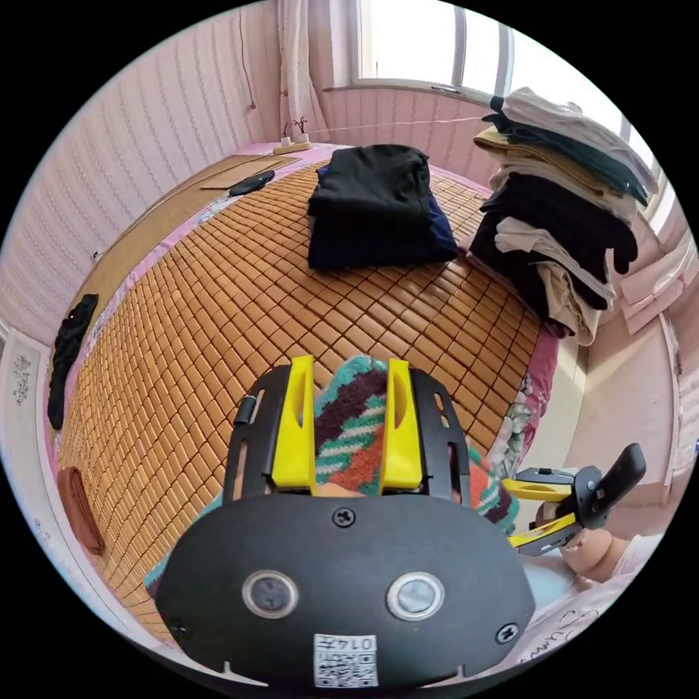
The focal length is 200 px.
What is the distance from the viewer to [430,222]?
23.1cm

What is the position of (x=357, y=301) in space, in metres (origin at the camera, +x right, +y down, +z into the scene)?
(0.006, -0.079, 0.284)

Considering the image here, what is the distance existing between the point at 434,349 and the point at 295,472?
23.0cm

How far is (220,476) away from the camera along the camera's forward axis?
0.198 m

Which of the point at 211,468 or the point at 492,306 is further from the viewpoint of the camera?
the point at 492,306

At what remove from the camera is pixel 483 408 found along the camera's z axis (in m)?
0.217

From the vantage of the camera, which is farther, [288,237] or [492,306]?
[288,237]

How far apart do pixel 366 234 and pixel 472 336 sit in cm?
20.7

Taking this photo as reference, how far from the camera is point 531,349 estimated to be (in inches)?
9.60

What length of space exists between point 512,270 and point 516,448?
0.268m

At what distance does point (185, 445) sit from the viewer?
0.695ft

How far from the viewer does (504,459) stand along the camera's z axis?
0.194 meters

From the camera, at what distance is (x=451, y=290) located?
287 millimetres

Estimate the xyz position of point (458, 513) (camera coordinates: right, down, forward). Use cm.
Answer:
(3.1, 4.5, 4.4)

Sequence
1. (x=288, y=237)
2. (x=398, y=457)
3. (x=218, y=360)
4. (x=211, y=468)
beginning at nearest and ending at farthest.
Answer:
(x=398, y=457), (x=211, y=468), (x=218, y=360), (x=288, y=237)

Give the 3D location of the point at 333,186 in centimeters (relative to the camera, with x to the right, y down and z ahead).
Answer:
(-2.8, -25.1, 24.0)

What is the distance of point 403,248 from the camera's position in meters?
0.270

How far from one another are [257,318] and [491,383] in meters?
0.337

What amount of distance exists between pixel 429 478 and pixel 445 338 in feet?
0.750

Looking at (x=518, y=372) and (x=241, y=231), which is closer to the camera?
(x=518, y=372)

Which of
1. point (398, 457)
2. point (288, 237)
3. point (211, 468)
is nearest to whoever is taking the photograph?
point (398, 457)

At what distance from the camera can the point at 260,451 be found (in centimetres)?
6.7

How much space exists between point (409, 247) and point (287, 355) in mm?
228
